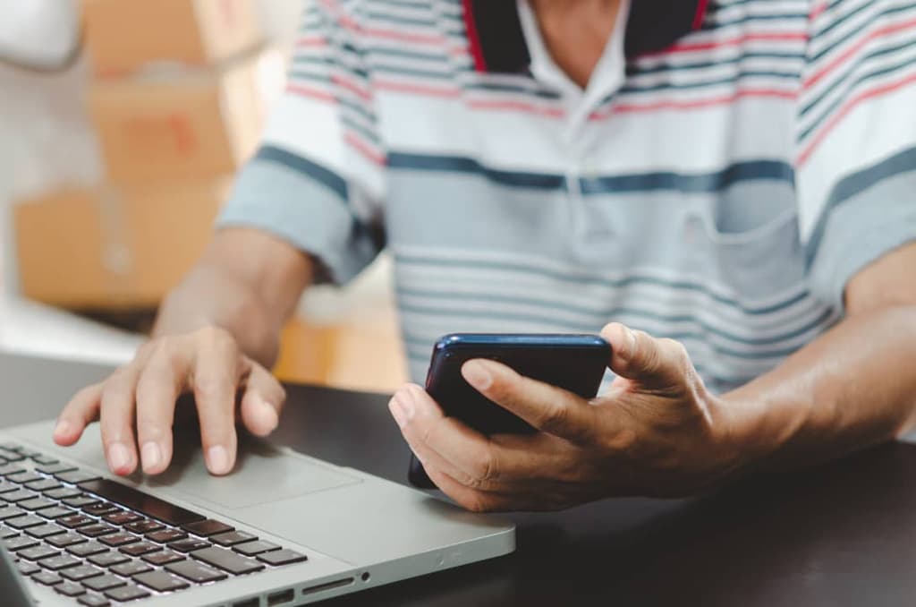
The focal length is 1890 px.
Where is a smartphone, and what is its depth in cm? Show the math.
Location: (518, 354)
Opposite edges: (411, 456), (609, 344)
Size in the image = √((609 − 411)² + (456 − 344)²) = 227 px
True size ≈ 10.3 cm
Depth = focal length × true size / size in the image = 1890 × 10.3 / 227 = 85.8 cm
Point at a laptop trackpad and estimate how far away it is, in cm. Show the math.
Location: (246, 475)
Opposite edges: (144, 479), (360, 481)
Size in the image = √((360 − 144)² + (481 − 479)²) = 216 px
True size ≈ 11.3 cm
Depth = focal length × true size / size in the image = 1890 × 11.3 / 216 = 98.9 cm
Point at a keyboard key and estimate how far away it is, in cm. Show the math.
Location: (141, 501)
Opposite edges: (80, 483), (201, 520)
Size in the image = √((201 − 80)² + (520 − 483)²) = 127 px
True size ≈ 6.3 cm
Depth = focal length × true size / size in the image = 1890 × 6.3 / 127 = 93.8 cm
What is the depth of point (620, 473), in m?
0.928
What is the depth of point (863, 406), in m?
1.054
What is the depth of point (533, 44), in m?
1.391
